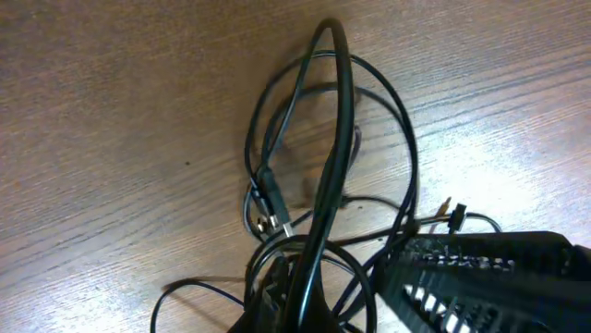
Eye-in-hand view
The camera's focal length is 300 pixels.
camera depth of the surface at x=48, y=202	7.3 in
3D dist the surface at x=282, y=208 to the surface at x=167, y=263	3.6 in
distance from camera to the surface at x=231, y=228	8.6 in
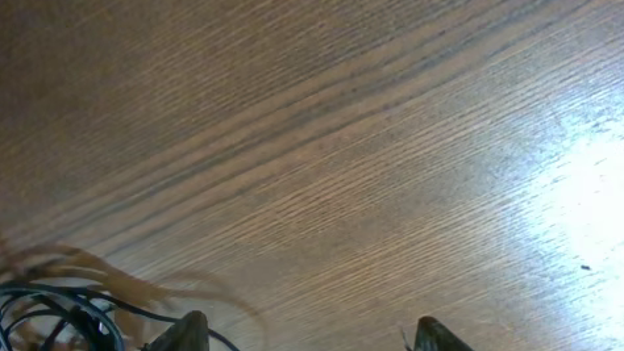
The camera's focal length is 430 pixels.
camera depth of the surface at x=441, y=40	7.6 in
3D dist the surface at x=319, y=310 to the surface at x=441, y=40	6.1 in
distance from camera to the surface at x=40, y=159	8.4 in
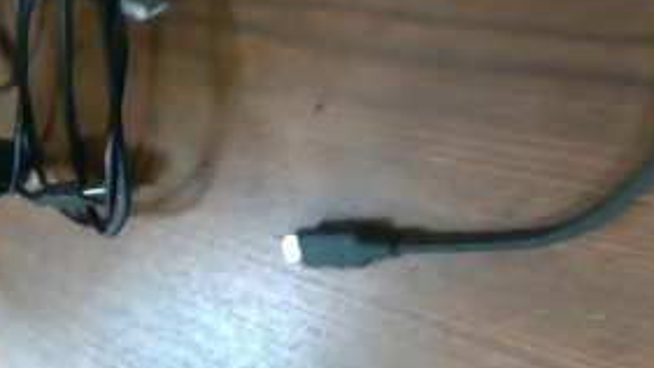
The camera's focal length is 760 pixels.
camera depth of the surface at x=613, y=194	6.7 in
3D dist the surface at x=331, y=220 to the surface at x=61, y=266	6.4 in
distance from camera to the surface at x=108, y=192	11.5 in
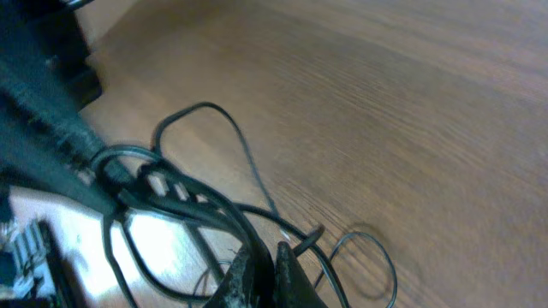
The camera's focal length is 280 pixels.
camera depth of the surface at x=18, y=84	3.4 in
3D dist the surface at x=18, y=84 to the surface at x=313, y=115	13.8 in
distance from camera to the surface at x=348, y=189	13.5 in
